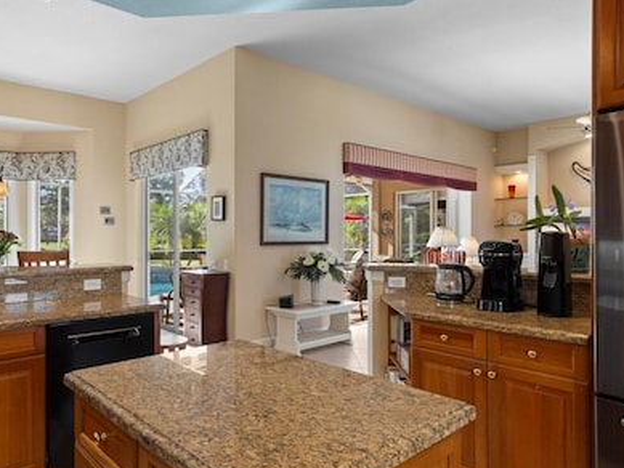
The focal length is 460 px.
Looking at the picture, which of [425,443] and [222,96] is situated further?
[222,96]

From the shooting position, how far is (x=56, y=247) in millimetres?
6136

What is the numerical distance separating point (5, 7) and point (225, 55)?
2.00 m

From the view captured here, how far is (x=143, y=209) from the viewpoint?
19.8 feet

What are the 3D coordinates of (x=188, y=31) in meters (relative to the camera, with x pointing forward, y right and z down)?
(4.13, -1.15, -1.87)

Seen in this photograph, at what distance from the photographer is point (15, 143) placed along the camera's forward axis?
584 centimetres

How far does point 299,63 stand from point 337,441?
4789 mm

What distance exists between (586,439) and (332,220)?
3914 millimetres

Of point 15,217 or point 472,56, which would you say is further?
point 15,217

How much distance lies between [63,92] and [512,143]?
7.36 m

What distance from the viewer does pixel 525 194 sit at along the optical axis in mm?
8686

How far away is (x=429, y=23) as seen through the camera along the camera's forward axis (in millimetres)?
4234

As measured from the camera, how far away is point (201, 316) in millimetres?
4467

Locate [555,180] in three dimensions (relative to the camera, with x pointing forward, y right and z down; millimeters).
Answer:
(8335, 3982, -895)

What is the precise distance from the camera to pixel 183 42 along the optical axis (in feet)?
14.4

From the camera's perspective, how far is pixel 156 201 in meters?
6.02

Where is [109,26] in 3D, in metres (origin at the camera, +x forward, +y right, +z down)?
(3.93, -1.82, -1.86)

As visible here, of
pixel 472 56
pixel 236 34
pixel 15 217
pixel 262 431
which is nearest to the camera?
pixel 262 431

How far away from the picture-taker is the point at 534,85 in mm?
6184

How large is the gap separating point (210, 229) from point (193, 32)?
77.3 inches

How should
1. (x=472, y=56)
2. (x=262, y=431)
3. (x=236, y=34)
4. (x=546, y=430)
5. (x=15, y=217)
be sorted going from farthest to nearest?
(x=15, y=217)
(x=472, y=56)
(x=236, y=34)
(x=546, y=430)
(x=262, y=431)

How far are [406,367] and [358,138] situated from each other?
376 cm
